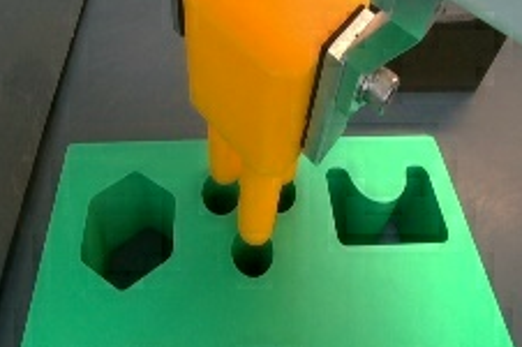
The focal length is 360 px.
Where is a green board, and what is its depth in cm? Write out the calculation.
Position in the image: (373, 290)
Endpoints: (38, 286), (488, 286)
Apparent size = 488 - 38 = 450 px
Physical size ~ 22.8 cm
Depth = focal length * physical size / apparent size = 360 * 22.8 / 450 = 18.2 cm
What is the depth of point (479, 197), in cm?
26.6
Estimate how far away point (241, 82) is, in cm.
13.2
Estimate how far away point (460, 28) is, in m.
0.28
